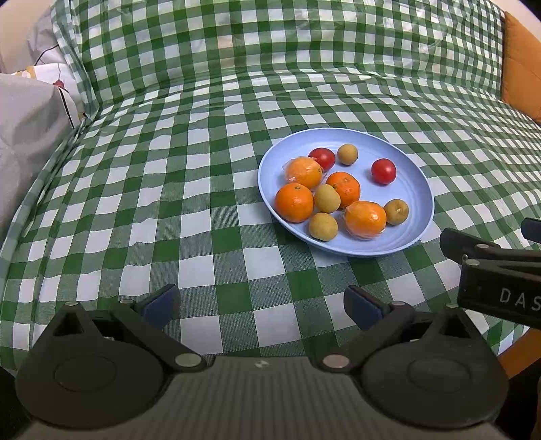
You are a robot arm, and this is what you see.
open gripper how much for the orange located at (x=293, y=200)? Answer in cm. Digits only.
3.8

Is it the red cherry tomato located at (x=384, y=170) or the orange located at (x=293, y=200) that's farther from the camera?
red cherry tomato

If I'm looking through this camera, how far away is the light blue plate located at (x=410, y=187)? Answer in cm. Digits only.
27.3

